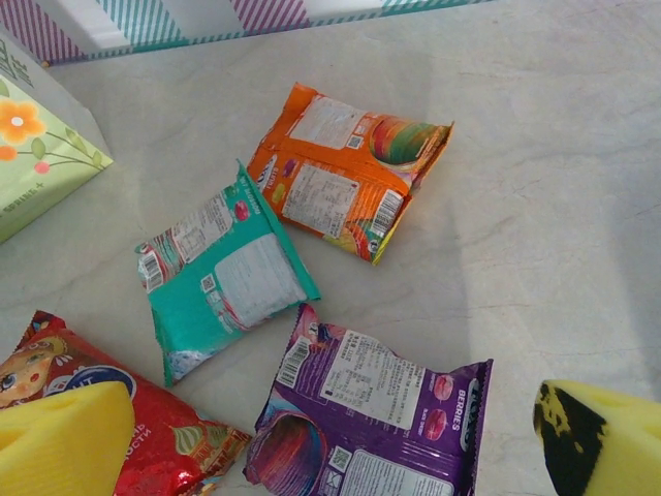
Depth-wise, along the approach, the orange packet at (346, 171) lies in front of the fingers by 25.6 centimetres.
Depth-wise, along the approach, the teal-and-white packet at (222, 274) lies in front of the fingers by 20.7 centimetres.
Depth-wise, along the approach, the purple packet at (372, 413) lies in front of the fingers by 11.2 centimetres.
Depth-wise, along the approach, the red packet at (165, 439) lies in front of the fingers by 12.2 centimetres.
To aim the arm at the red packet at (165, 439), jog it 11.2 centimetres left and 16.7 centimetres down.
